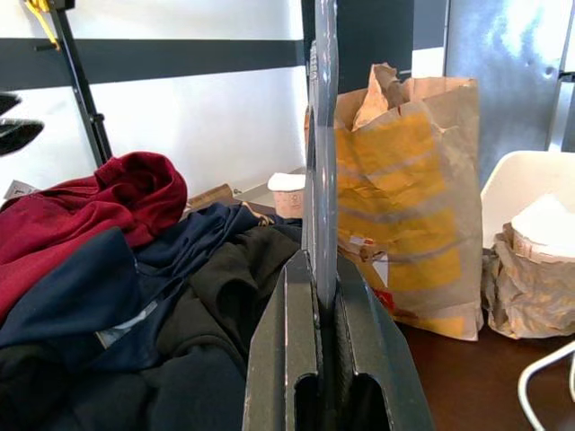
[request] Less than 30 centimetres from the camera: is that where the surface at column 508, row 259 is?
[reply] no
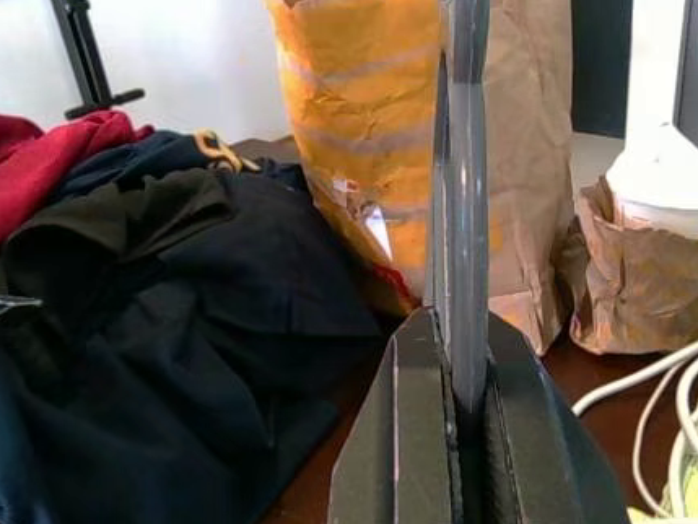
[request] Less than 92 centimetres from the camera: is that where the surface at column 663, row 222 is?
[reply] yes
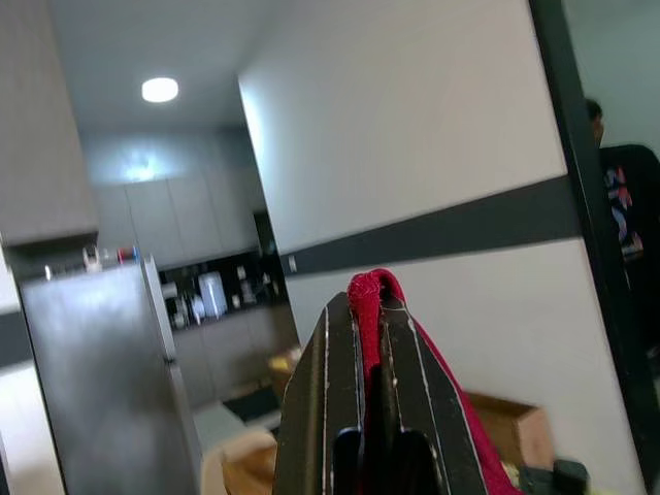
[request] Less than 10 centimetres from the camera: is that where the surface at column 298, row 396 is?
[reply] yes
